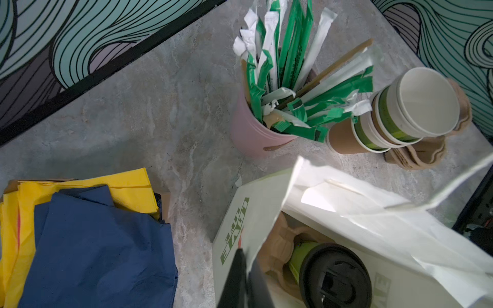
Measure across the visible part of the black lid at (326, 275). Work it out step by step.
Physical span ≈ 8.0 cm
Edges: (299, 275), (368, 275)
Span in the image = 368 - 299 = 69 px
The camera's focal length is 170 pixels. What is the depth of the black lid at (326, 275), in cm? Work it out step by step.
Distance from the camera = focal length · physical span / span in the image = 170 · 8.0 / 69 = 19.7 cm
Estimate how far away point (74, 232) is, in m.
0.24
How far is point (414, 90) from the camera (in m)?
0.25
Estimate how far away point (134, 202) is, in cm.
26.3
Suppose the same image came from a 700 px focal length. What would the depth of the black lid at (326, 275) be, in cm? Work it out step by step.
Distance from the camera = focal length · physical span / span in the image = 700 · 8.0 / 69 = 81.2 cm
